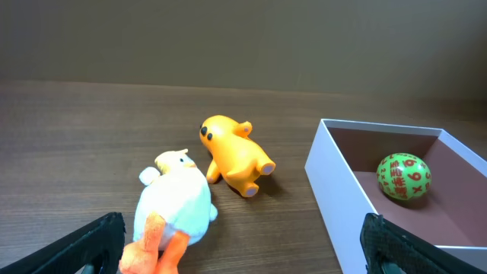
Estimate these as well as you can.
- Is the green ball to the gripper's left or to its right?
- Right
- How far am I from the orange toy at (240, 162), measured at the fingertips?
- About 21.1 centimeters
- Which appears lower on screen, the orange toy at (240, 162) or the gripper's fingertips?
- The gripper's fingertips
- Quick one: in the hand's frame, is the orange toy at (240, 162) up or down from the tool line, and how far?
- Down by 9.0 centimeters
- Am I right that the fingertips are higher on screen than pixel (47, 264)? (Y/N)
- Y
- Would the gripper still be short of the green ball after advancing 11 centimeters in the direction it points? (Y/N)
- Y
